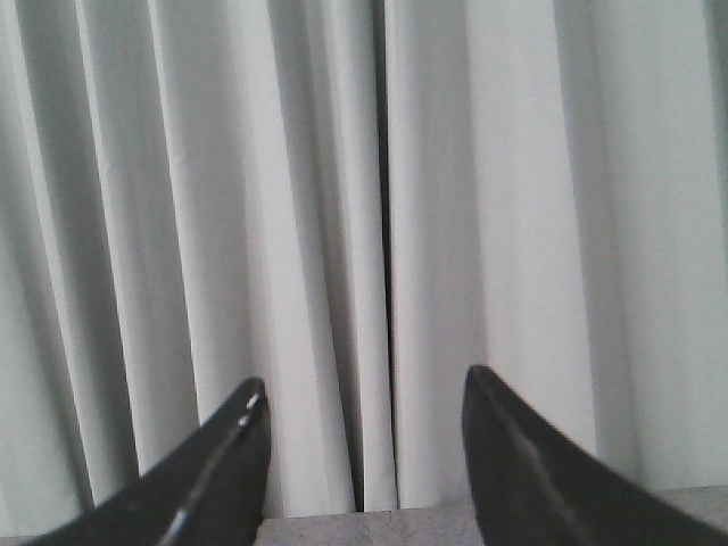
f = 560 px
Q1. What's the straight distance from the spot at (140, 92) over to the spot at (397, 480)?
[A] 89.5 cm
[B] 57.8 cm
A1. [B] 57.8 cm

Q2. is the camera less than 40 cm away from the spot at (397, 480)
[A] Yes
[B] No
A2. [B] No

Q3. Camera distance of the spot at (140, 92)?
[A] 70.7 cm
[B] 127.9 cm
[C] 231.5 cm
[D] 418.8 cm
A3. [A] 70.7 cm

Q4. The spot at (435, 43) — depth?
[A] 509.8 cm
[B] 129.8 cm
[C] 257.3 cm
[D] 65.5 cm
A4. [D] 65.5 cm

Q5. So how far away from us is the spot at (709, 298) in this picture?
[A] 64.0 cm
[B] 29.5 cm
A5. [A] 64.0 cm

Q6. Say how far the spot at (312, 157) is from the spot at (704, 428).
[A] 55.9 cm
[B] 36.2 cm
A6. [A] 55.9 cm

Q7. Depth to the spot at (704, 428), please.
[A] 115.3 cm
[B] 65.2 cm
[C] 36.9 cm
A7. [B] 65.2 cm

